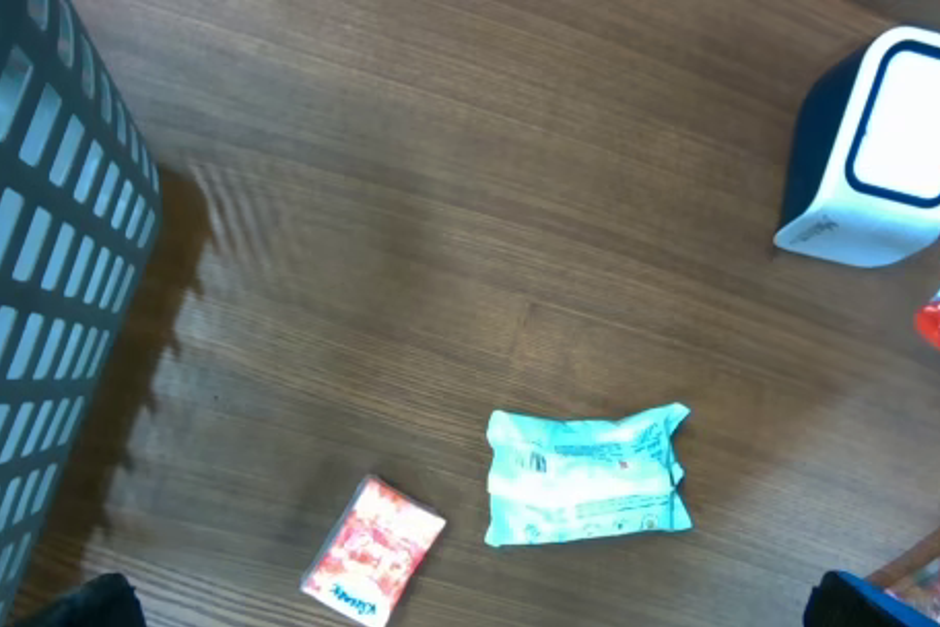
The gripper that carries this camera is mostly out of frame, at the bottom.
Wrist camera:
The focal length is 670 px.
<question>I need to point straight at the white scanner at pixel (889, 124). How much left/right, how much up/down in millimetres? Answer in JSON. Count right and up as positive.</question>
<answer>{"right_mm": 238, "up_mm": 33}</answer>
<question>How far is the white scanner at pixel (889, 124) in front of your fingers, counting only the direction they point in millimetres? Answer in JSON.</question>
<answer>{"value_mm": 338}</answer>
